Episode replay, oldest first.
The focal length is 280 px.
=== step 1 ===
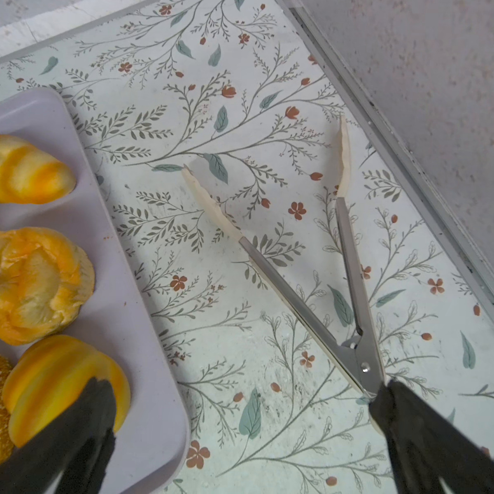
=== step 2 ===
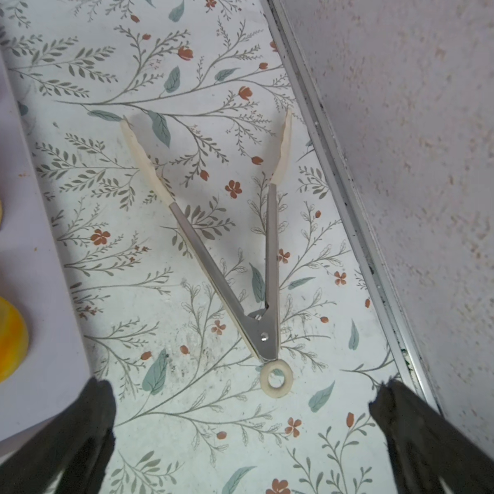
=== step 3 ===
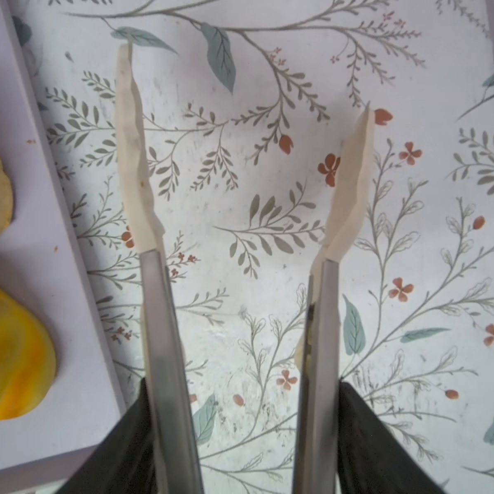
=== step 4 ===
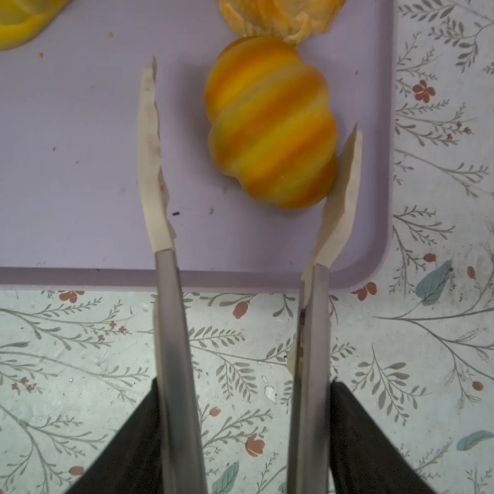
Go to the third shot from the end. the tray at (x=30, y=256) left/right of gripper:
left
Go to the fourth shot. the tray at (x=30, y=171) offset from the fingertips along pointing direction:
10.0 centimeters
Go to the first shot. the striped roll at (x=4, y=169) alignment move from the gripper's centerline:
22.0 centimeters left, then 3.0 centimeters up
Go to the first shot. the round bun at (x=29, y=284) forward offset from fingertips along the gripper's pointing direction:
10.7 centimeters
